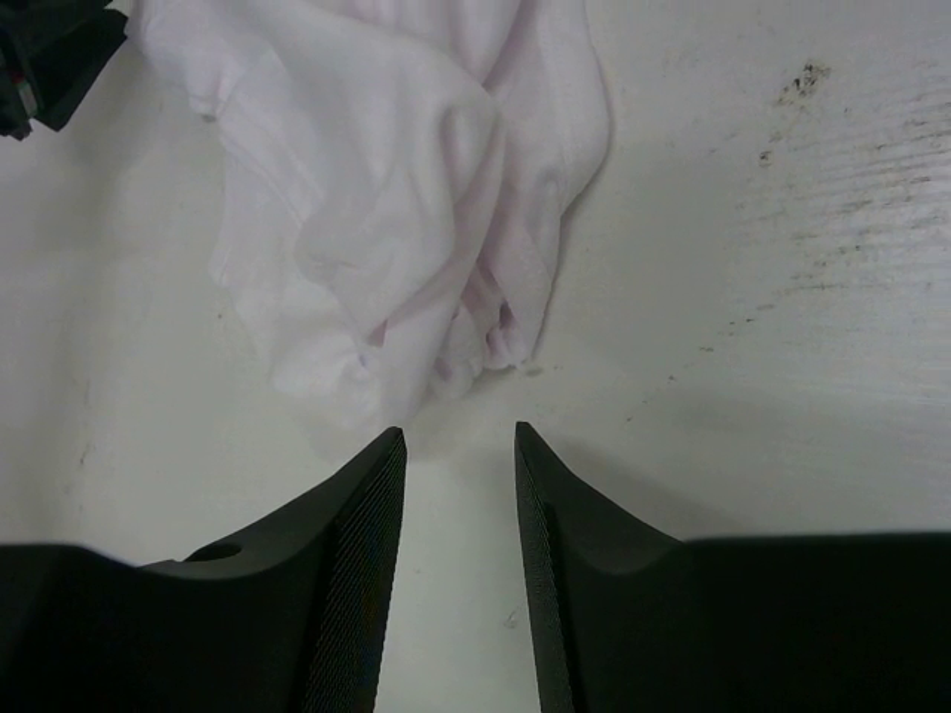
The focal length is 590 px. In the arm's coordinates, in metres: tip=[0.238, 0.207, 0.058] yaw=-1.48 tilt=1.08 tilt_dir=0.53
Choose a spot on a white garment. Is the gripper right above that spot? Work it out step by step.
White garment: at (413, 141)
Where the gripper would land: (545, 428)
Gap right in the image ≈ 0.001 m
Gap up in the image ≈ 0.072 m
Image right, in the arm's axes = (cos(yaw), sin(yaw)) = (cos(-1.48), sin(-1.48)) = (0.091, -0.996)
Image up, in the arm's axes = (-sin(yaw), cos(yaw)) = (0.996, 0.091)
Move = gap right × image right + gap up × image up = 0.001 × (0.091, -0.996) + 0.072 × (0.996, 0.091) = (0.072, 0.006) m
Target = tip + move = (0.238, 0.207) + (0.072, 0.006) = (0.310, 0.213) m
Distance to move = √(0.072² + 0.006²) = 0.072 m
Lined up (within 0.02 m)? 0.072 ≥ 0.02, so no
